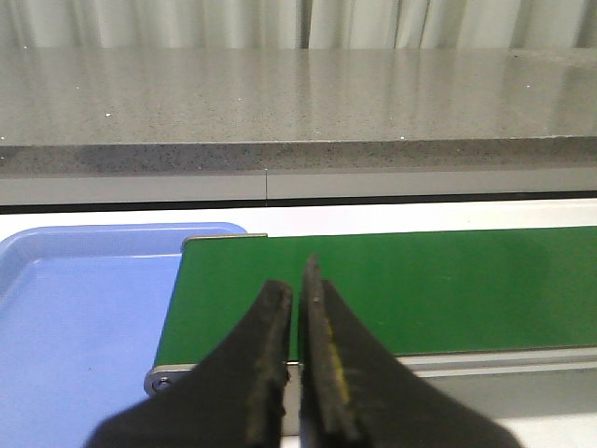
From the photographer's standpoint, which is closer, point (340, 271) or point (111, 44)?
point (340, 271)

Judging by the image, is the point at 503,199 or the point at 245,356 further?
the point at 503,199

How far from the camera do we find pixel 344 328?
89 mm

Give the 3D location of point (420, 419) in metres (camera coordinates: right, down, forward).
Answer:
(0.016, 0.029, 0.062)

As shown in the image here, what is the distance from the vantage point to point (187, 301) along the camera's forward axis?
35.5 cm

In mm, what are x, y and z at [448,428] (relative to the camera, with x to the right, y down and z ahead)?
(19, 29, 60)

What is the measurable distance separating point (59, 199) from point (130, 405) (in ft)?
1.136

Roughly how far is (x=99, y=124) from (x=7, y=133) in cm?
10.7

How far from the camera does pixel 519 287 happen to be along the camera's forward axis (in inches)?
14.53

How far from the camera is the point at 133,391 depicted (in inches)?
14.07

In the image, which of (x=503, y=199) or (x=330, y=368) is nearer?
(x=330, y=368)

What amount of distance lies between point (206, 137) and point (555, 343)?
434mm

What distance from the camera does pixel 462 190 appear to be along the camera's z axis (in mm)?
624

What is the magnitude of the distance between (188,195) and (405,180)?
28.8cm

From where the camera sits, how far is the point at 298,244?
0.425m

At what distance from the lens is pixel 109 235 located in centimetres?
50.4

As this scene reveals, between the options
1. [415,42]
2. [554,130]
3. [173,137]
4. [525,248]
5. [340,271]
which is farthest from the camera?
[415,42]

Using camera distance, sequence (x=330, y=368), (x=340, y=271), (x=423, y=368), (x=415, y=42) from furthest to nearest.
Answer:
(x=415, y=42) > (x=340, y=271) > (x=423, y=368) > (x=330, y=368)

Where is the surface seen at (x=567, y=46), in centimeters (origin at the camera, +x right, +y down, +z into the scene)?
(64.8, -37.9, 111.3)

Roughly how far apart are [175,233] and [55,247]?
0.130m

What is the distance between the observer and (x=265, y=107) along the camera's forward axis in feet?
2.298

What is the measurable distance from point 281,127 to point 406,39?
1.998 feet

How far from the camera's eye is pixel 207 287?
0.370 metres
